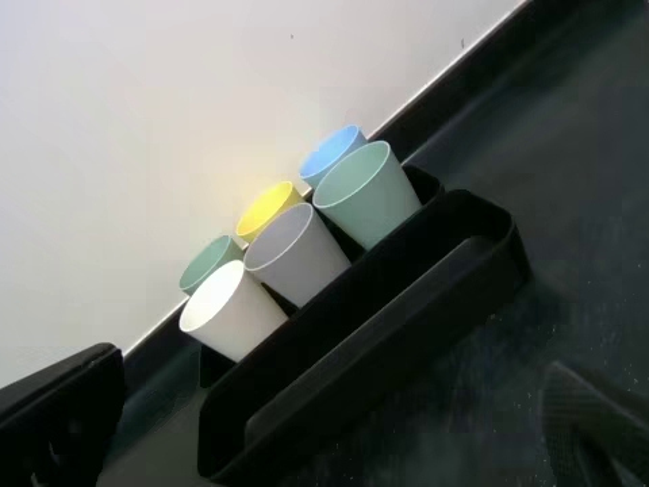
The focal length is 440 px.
Q1. Which lies at a shorter distance from the camera: the surface at (26, 277) or the surface at (636, 414)?
A1. the surface at (636, 414)

Q2. Pick the farther one: the surface at (10, 153) or the surface at (92, 311).
A2. the surface at (92, 311)

Q3. The surface at (26, 277) to the surface at (517, 273), how far (centimetres)? Round it.
A3. approx. 51 cm

